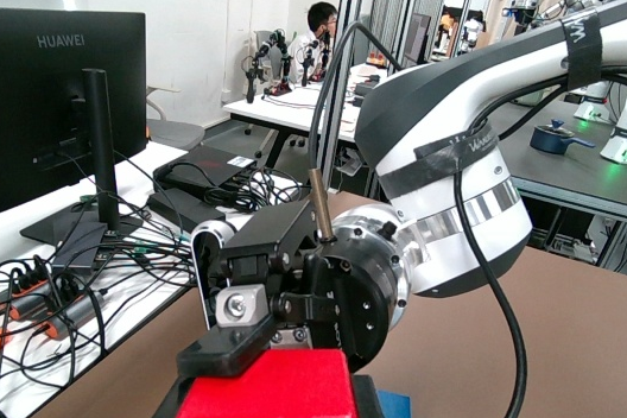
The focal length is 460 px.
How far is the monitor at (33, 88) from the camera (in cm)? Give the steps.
Physical size: about 33.0 cm
Edges: (33, 10), (33, 198)
Size in pixels = 198 - 10 = 188 px
Depth = focal length * physical size / size in pixels = 460 * 33.0 / 188 = 80.7 cm
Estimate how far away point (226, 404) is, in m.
0.120
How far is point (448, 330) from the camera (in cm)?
84.8
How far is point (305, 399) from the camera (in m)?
0.121
